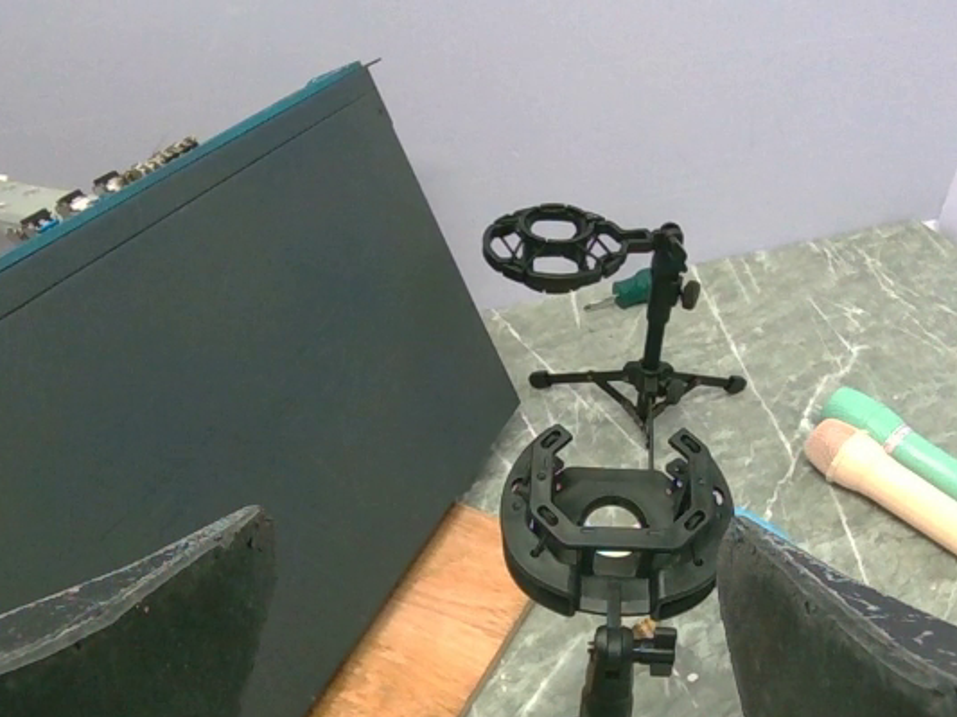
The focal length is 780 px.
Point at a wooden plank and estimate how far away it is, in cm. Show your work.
Pixel: (424, 656)
Opposite edges: (371, 625), (474, 694)
Size in pixels = √((474 − 371)² + (694 − 625)²) = 124 px
True size ≈ 8.5 cm
Distance = focal length × true size ÷ size in pixels = 780 × 8.5 ÷ 124 = 53.5 cm
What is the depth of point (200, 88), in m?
0.590
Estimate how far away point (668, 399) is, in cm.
65.0
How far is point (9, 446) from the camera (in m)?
0.332
